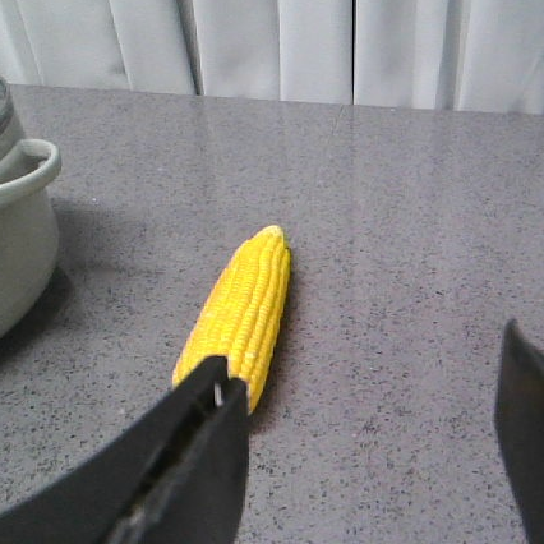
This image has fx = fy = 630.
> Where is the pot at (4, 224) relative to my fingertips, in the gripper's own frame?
Left: 0.215 meters, down: 0.063 meters, forward: 0.255 meters
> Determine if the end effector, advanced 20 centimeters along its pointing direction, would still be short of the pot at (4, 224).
Yep
